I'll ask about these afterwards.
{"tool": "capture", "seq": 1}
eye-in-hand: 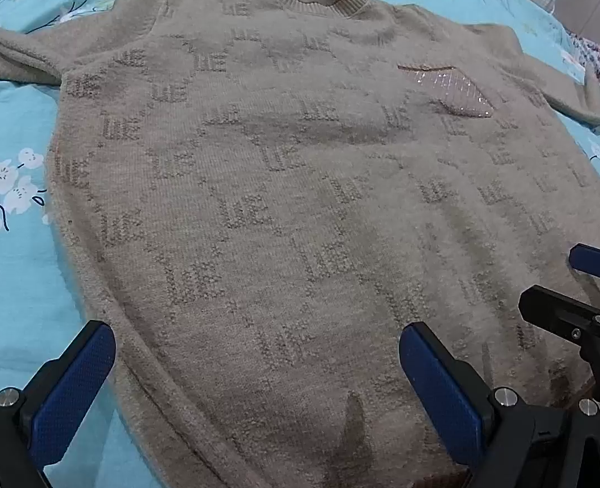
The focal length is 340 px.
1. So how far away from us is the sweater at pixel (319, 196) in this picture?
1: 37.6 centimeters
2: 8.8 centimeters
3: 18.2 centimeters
3
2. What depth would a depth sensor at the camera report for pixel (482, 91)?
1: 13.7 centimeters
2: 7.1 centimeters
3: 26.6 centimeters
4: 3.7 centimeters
3
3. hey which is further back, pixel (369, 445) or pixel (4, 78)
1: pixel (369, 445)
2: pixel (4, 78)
2
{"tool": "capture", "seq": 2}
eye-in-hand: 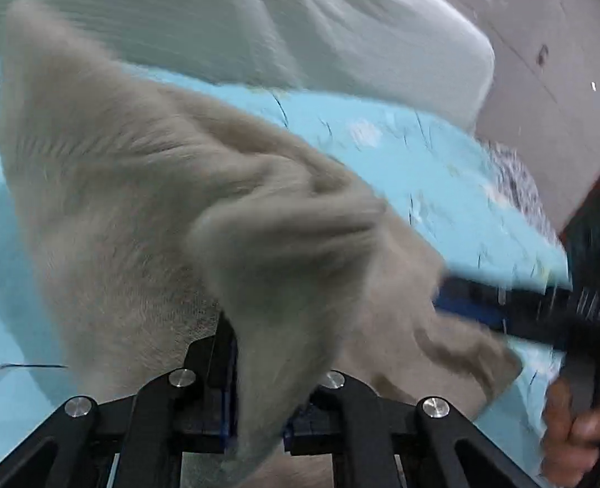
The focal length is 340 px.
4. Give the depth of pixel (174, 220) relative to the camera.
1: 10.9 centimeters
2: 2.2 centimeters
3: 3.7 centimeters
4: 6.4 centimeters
1
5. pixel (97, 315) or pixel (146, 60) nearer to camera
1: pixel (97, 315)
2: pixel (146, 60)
1
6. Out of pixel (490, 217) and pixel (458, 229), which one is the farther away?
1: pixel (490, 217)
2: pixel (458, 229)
1
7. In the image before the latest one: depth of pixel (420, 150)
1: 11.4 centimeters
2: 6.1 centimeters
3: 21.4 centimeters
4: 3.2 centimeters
3
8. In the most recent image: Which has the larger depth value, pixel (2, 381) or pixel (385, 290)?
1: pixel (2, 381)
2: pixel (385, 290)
2
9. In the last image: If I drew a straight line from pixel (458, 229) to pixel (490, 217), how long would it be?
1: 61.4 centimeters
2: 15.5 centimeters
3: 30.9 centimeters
2
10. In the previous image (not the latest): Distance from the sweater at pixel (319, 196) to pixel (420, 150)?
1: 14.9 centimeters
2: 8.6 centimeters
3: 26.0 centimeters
2
